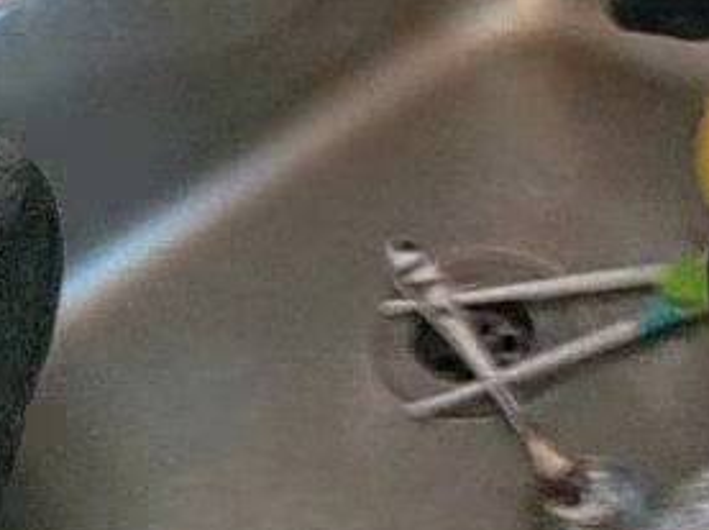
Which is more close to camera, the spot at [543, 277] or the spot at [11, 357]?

The spot at [11, 357]

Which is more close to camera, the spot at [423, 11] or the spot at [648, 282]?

The spot at [648, 282]

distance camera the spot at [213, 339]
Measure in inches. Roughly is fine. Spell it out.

Eighteen inches

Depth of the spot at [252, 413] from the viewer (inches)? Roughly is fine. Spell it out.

Sixteen inches

